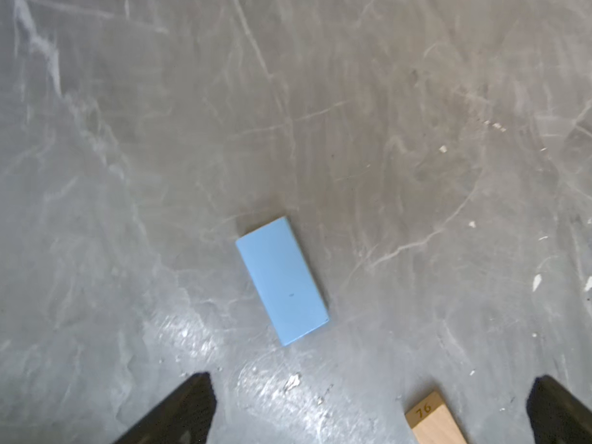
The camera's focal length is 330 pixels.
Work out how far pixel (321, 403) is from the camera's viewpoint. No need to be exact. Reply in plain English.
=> Close to 20cm.
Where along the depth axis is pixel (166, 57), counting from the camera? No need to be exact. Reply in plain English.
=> Approximately 20cm.
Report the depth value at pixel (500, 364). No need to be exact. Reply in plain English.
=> It's roughly 20cm from the lens.
